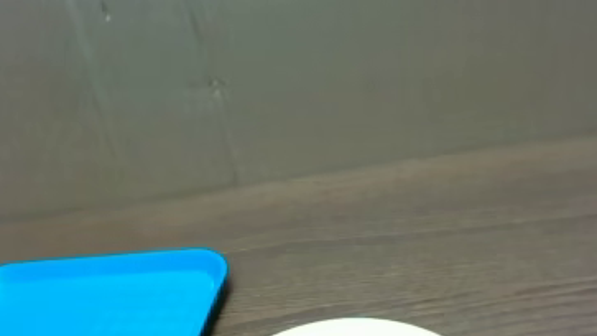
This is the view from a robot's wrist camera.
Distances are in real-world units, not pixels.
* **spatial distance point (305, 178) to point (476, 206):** 0.209 meters
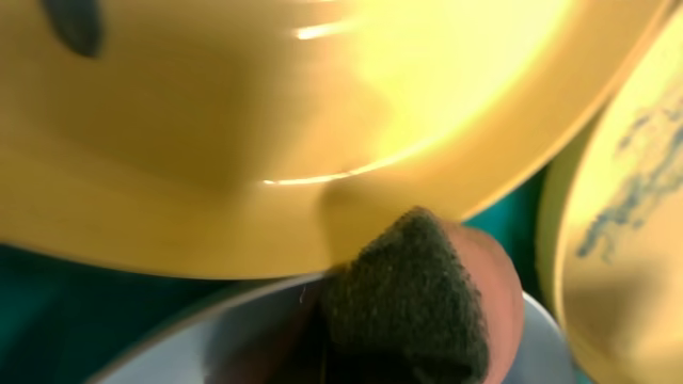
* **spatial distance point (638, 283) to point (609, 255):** 0.028 meters
